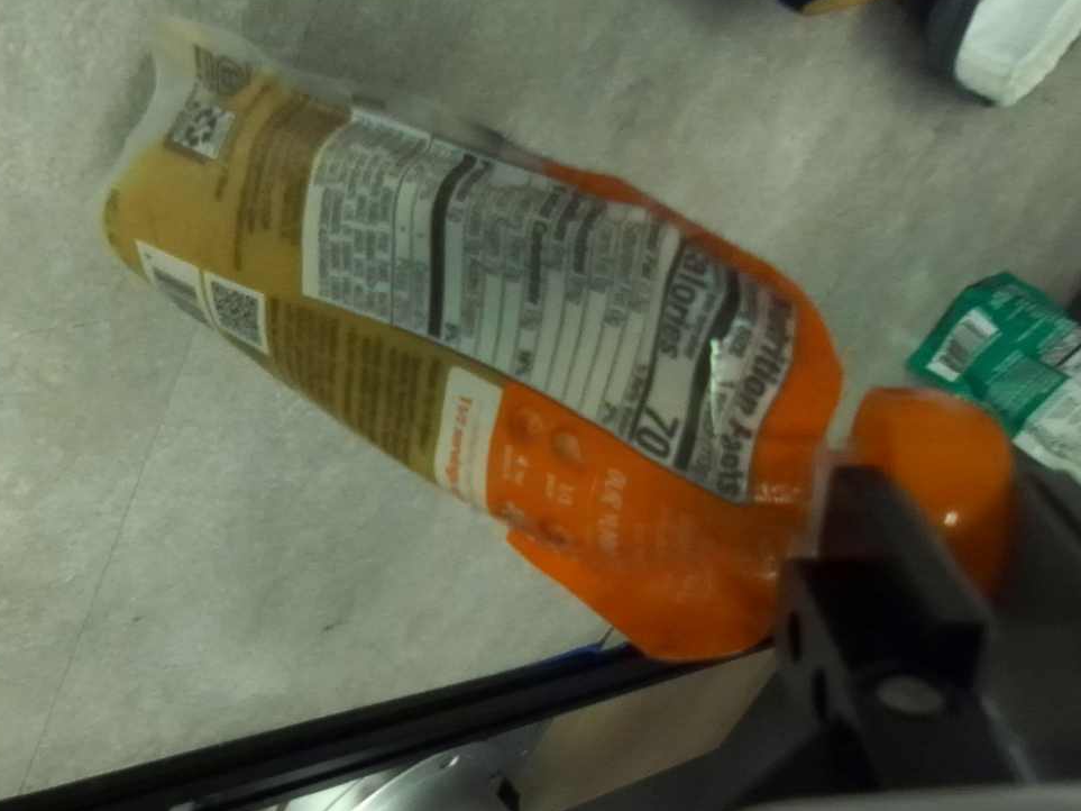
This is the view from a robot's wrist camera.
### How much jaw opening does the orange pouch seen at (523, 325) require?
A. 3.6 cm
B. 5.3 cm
B. 5.3 cm

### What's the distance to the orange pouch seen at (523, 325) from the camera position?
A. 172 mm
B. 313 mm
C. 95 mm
A. 172 mm

